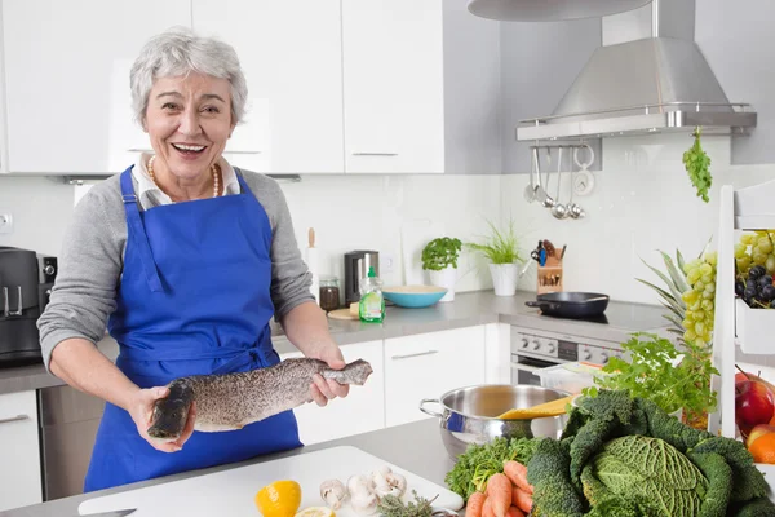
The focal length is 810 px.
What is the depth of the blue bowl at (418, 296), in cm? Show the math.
Edge pixels: (382, 293), (446, 293)
True size: about 30.0 cm
Size in pixels = 446 - 382 = 64 px
Distance = focal length * true size / size in pixels = 810 * 30.0 / 64 = 379.7 cm
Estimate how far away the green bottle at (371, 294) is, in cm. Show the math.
Edge pixels: (371, 266), (371, 322)
True size: about 23.7 cm
Size in pixels = 322 - 266 = 56 px
Distance = focal length * true size / size in pixels = 810 * 23.7 / 56 = 342.8 cm
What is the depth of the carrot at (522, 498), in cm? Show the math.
Edge pixels: (513, 486), (528, 514)
True size: about 4.8 cm
Size in pixels = sqrt((528 - 513)^2 + (514 - 486)^2) = 32 px
Distance = focal length * true size / size in pixels = 810 * 4.8 / 32 = 121.5 cm
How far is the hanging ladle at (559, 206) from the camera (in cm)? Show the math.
Edge pixels: (558, 148), (561, 219)
True size: about 35.6 cm
Size in pixels = sqrt((561 - 558)^2 + (219 - 148)^2) = 71 px
Distance = focal length * true size / size in pixels = 810 * 35.6 / 71 = 406.1 cm
